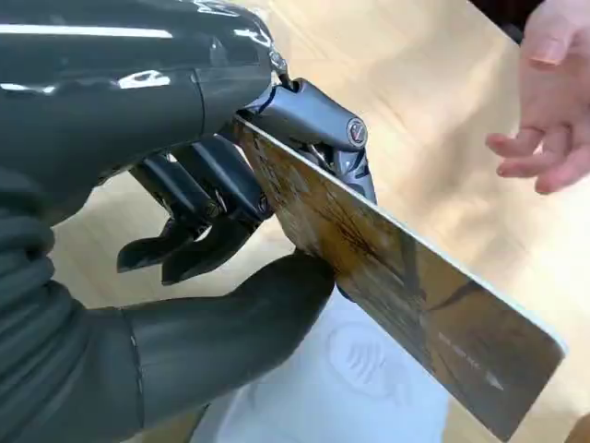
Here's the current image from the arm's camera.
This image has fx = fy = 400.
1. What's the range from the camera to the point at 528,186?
Roughly 31.9 centimetres
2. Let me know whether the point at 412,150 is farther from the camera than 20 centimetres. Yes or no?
Yes
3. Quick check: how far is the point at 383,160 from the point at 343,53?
Roughly 10.6 centimetres
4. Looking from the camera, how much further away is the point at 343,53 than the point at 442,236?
Roughly 6.4 centimetres
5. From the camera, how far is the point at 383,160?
Roughly 27.2 centimetres
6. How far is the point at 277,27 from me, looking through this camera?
Roughly 30.2 centimetres
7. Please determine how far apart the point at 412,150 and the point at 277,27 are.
Roughly 13.9 centimetres
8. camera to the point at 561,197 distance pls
Roughly 32.7 centimetres
